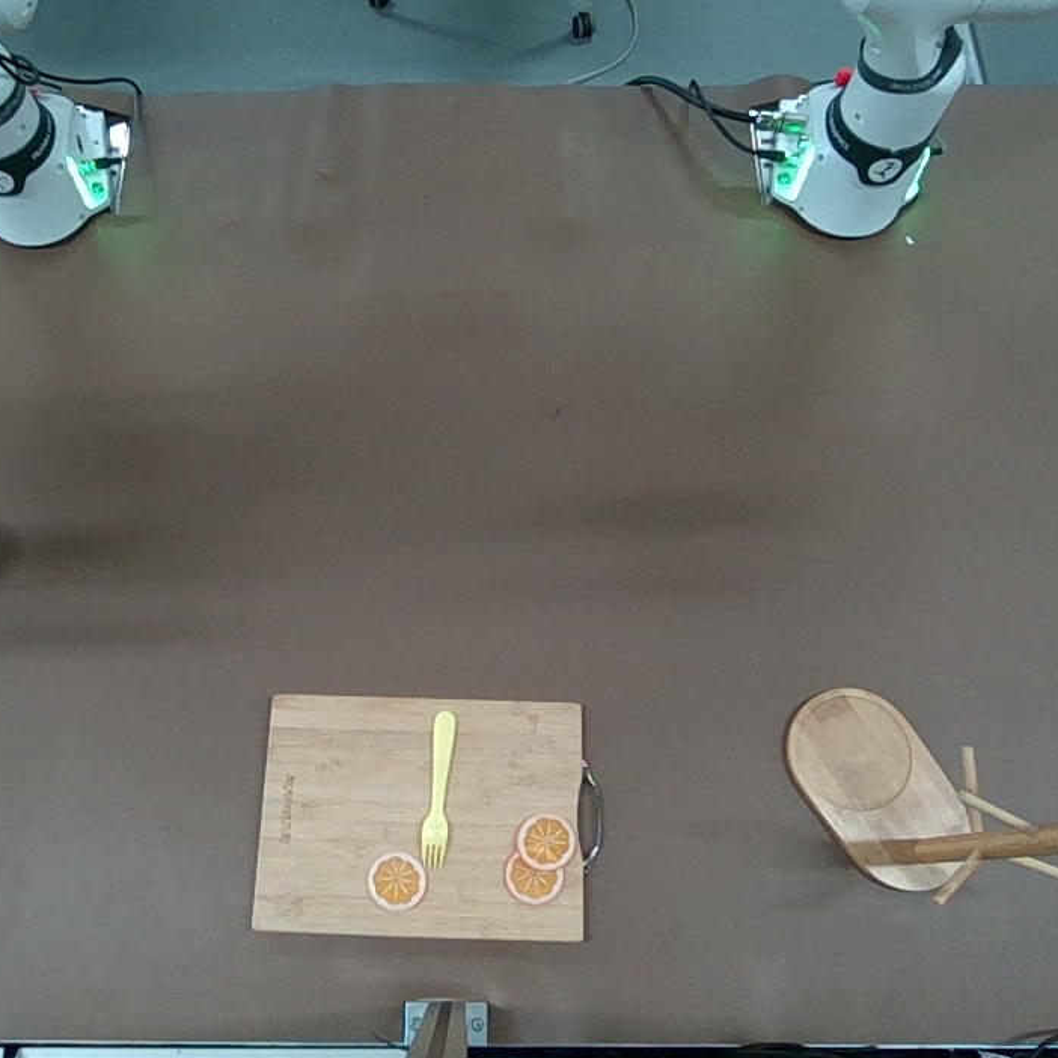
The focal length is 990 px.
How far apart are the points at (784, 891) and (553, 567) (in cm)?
40.9
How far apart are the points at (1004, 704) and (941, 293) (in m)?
0.521
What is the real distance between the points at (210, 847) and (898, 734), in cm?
72.8
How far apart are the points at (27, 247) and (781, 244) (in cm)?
97.7
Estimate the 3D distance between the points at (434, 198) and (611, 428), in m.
0.391
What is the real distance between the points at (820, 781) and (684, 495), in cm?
34.8
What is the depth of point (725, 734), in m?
1.055
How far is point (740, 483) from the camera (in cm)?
116.1
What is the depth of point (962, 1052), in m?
0.947
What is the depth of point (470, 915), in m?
0.980
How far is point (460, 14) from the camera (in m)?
2.497
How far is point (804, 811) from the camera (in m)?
1.023
